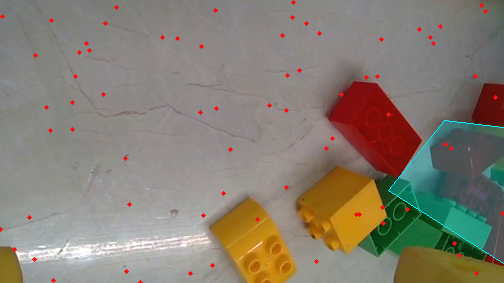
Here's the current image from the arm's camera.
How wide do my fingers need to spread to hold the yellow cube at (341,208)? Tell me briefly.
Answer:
5.3 cm
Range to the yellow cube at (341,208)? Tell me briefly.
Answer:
Around 22.2 cm.
